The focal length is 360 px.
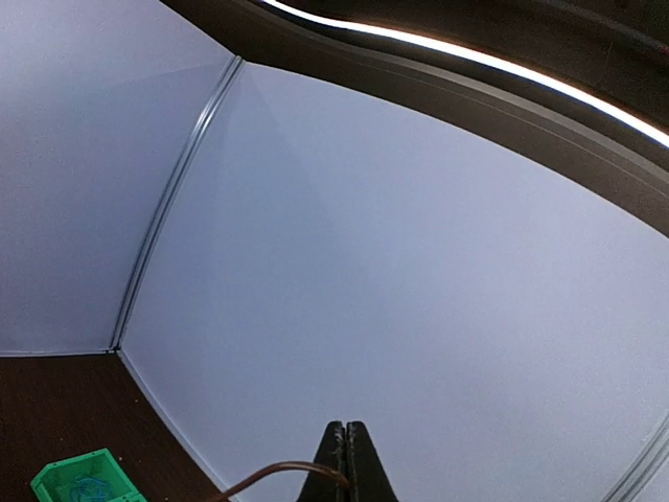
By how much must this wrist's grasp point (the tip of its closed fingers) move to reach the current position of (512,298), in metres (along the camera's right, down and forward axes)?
(0.269, 0.023, 0.416)

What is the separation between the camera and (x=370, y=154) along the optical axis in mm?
650

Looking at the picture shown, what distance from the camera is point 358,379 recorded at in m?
0.606

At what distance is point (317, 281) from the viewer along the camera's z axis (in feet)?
2.187

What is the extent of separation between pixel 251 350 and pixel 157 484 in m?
0.393

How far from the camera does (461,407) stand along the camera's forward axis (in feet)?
1.703

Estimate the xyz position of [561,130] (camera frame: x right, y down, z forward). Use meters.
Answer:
(1.637, -0.873, 2.161)

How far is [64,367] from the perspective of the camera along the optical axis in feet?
2.340

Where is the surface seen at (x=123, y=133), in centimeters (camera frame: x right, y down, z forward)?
(-51.5, -27.5, 70.9)

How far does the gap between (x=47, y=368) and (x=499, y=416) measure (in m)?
1.033

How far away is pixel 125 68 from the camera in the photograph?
2.061 feet

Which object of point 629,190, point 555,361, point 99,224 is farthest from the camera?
point 629,190

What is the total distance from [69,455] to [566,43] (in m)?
3.104

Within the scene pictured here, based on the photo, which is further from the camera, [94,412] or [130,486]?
[94,412]

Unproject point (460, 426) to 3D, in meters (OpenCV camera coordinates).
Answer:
(0.200, 0.293, 0.514)

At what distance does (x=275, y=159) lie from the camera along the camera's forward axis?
751 millimetres

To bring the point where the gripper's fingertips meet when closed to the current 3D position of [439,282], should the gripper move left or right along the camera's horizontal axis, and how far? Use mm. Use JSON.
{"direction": "right", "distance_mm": 162}

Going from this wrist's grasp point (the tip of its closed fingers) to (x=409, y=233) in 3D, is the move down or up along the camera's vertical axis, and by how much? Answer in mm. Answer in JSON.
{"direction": "up", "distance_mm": 80}

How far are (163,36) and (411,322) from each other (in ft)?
2.689

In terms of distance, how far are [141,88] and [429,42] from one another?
2131 mm

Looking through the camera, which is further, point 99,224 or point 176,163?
point 176,163

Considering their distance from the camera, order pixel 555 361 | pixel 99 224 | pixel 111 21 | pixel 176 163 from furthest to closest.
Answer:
pixel 176 163, pixel 99 224, pixel 111 21, pixel 555 361

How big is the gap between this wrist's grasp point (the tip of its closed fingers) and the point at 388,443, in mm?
560

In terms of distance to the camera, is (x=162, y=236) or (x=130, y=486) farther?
(x=162, y=236)

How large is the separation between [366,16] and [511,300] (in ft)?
9.706

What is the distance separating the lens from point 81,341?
84.1cm

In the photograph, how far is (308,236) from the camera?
688 mm
